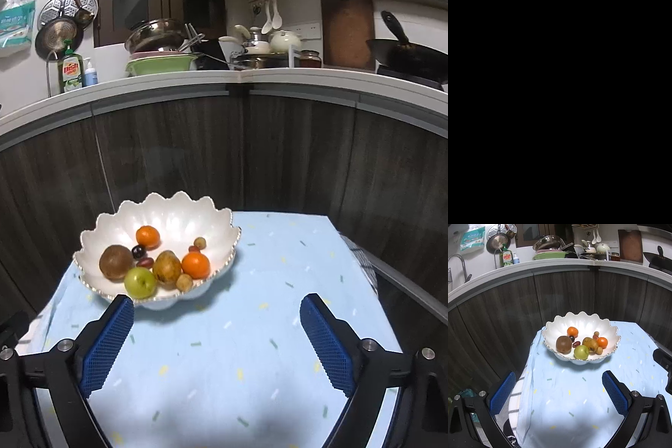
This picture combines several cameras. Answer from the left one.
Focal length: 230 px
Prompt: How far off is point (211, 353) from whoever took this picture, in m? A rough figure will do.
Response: 0.26 m.

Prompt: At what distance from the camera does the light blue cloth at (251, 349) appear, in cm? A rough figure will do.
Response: 27 cm.

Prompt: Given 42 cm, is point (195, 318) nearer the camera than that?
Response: Yes.

